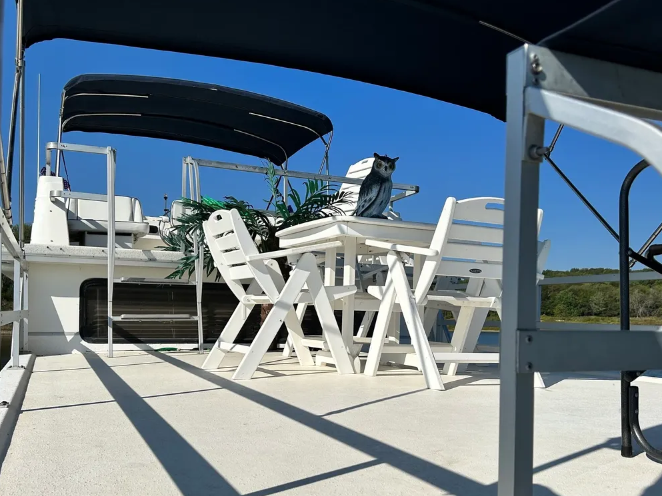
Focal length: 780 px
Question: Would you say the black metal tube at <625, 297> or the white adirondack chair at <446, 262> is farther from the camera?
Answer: the white adirondack chair

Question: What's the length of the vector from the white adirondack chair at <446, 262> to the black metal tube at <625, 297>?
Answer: ~141.2 centimetres

